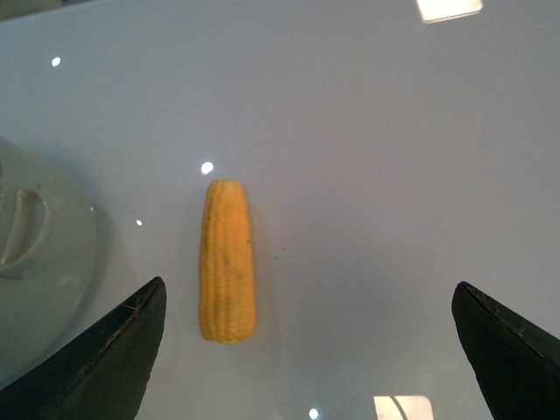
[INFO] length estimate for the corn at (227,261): 150 mm.
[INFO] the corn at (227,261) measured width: 48 mm.
